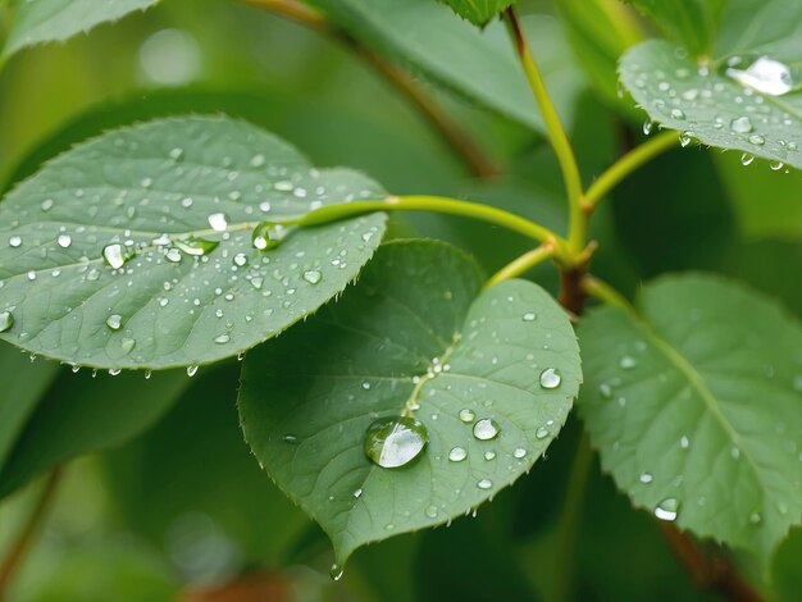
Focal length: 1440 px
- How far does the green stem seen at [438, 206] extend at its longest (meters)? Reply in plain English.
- 0.035 meters or so.
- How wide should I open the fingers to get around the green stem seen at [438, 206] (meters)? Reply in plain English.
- Looks like 0.002 meters.
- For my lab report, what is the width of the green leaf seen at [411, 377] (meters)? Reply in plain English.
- Looks like 0.038 meters.
